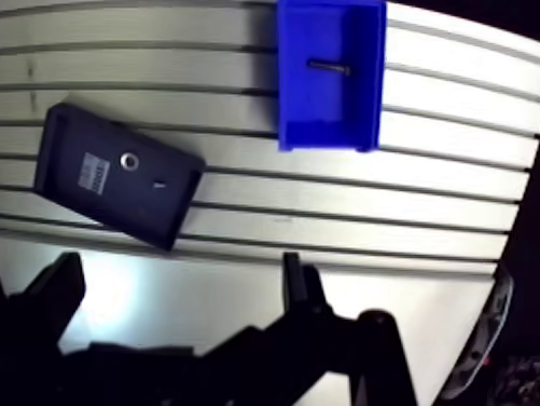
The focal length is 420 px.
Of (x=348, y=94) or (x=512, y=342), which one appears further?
(x=512, y=342)

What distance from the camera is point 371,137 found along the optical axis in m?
0.410

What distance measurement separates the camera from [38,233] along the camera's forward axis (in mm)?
551

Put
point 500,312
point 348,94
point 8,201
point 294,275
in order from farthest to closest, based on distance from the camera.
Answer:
point 500,312, point 8,201, point 348,94, point 294,275

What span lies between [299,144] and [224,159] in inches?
3.92

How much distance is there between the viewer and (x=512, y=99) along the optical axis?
44.6 centimetres

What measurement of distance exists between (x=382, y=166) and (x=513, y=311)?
6.003 ft

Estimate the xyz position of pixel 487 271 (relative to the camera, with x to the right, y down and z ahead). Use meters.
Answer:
(0.333, 0.102, 0.562)

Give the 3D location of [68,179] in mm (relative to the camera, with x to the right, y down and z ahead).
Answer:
(-268, -32, 504)

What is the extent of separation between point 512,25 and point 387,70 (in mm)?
1151

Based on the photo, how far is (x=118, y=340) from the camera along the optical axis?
627mm

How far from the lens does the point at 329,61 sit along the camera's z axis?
438 mm

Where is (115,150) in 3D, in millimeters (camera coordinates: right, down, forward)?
(-191, -66, 487)

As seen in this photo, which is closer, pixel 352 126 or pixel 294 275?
pixel 294 275

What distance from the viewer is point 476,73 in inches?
17.15

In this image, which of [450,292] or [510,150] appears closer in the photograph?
[510,150]

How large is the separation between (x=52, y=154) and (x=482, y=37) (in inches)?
21.75

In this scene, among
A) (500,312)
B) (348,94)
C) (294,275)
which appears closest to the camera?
(294,275)

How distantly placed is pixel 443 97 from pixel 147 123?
359mm

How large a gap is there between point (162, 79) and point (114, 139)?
0.319 feet

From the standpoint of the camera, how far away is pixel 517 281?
172.8 cm

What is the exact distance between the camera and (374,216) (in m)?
0.526

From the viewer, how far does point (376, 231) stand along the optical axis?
0.537m
